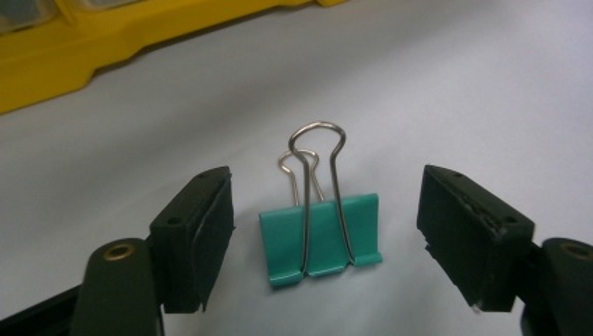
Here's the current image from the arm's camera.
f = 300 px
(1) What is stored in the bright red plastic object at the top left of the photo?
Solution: The plastic object at the top left is yellow, not red.
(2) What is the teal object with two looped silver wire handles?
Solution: A binder clip
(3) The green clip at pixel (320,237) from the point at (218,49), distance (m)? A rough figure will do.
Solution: 0.11m
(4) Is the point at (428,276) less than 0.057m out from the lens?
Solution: no
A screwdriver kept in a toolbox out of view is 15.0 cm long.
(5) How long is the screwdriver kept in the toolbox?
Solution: The screwdriver is 15.0 cm long.
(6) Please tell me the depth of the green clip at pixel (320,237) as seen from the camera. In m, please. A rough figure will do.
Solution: 0.11m
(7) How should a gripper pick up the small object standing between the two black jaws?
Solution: Close gently on its two sides
